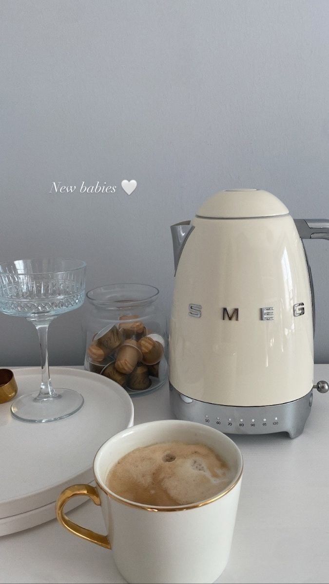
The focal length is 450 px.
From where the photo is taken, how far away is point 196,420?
1.68 ft

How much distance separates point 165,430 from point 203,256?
185mm

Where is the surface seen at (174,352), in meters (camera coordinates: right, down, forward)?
(0.01, 0.07, 0.53)

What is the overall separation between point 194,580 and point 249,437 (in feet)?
0.72

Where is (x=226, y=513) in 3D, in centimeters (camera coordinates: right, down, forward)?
(4, 16, 32)

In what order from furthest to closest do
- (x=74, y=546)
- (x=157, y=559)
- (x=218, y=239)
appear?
(x=218, y=239) → (x=74, y=546) → (x=157, y=559)

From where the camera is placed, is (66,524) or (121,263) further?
(121,263)

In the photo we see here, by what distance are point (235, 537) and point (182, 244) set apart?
0.31m

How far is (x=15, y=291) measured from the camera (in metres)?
0.58

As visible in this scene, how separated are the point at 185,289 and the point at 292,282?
116 millimetres

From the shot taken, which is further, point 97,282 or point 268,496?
point 97,282

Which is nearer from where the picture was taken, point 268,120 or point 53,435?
point 53,435

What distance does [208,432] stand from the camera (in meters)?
0.39

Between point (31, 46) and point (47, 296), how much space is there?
40 centimetres

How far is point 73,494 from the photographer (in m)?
0.34

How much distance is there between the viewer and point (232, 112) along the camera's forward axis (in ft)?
2.26

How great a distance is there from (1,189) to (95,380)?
0.35 m

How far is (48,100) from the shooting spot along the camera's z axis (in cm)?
70

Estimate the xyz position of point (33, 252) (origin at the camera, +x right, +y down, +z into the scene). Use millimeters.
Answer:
(-220, -67, 754)

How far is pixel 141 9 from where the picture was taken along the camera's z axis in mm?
663

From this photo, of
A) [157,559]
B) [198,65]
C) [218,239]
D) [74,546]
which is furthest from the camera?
[198,65]

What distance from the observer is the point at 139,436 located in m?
0.40

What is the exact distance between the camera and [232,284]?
0.47m
